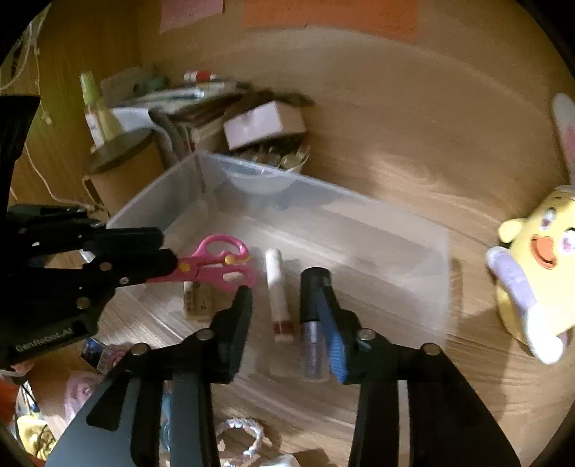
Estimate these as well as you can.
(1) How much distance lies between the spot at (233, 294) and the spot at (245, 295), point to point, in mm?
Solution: They're about 88 mm apart.
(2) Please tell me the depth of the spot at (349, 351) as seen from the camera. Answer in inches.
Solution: Somewhere near 2.8 in.
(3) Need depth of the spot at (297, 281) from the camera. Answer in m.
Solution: The camera is 0.204 m from the spot at (297, 281).
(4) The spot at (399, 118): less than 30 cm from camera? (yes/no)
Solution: Yes
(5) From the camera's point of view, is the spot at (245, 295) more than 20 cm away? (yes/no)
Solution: No
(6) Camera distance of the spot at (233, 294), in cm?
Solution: 19.4 cm.
